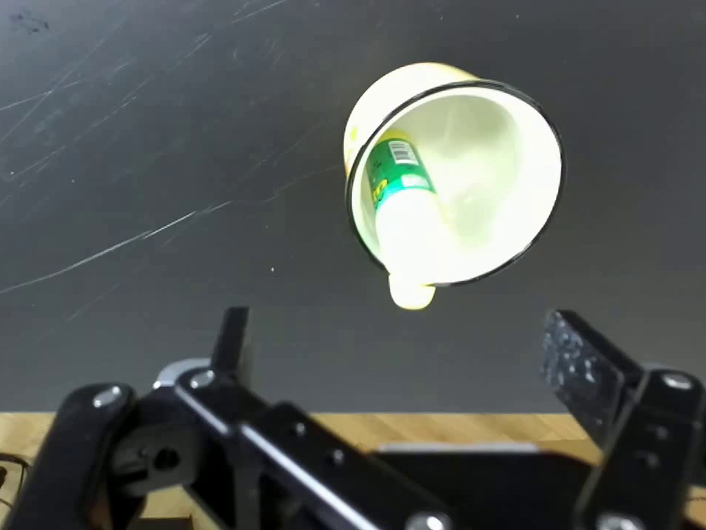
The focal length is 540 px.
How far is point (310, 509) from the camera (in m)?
0.080
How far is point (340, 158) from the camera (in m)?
0.320
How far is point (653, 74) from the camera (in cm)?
29.7
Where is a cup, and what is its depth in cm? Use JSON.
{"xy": [481, 131], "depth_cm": 30.1}
